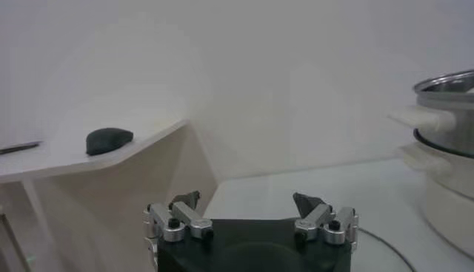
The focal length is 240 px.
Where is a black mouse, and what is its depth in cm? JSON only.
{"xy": [106, 140], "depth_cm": 43.7}
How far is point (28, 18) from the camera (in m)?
0.691
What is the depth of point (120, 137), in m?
0.461
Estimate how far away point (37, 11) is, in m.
0.682
